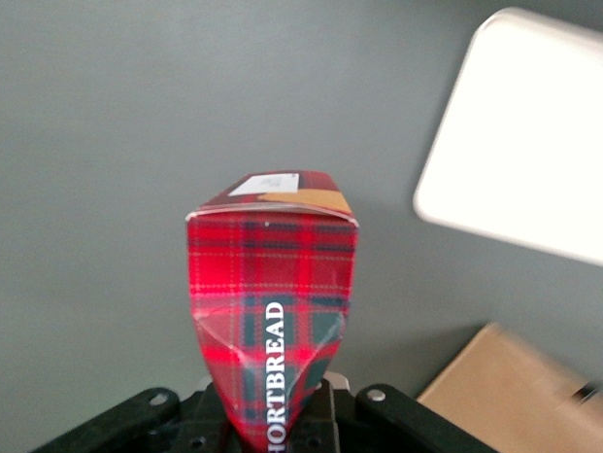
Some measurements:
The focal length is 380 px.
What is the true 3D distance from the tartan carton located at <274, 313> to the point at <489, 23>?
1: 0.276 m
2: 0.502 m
2
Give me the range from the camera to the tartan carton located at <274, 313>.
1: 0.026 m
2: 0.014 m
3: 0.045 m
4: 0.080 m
4
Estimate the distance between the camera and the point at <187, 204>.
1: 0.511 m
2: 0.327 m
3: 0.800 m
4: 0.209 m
1
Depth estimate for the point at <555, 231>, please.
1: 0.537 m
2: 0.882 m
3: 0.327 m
1
